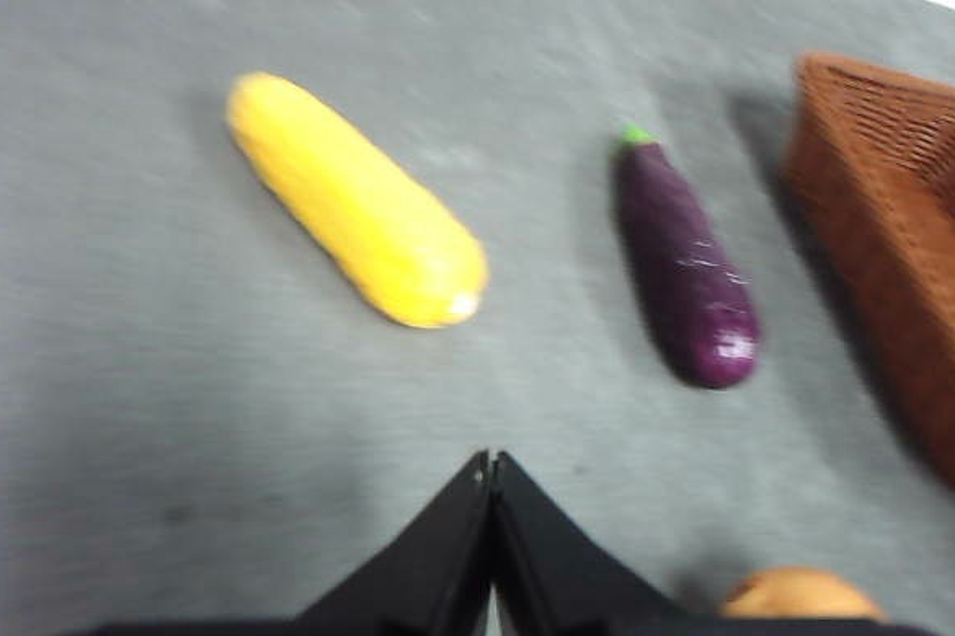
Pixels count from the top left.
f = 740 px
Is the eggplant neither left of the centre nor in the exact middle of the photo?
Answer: yes
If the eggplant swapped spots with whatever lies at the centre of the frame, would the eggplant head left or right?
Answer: left
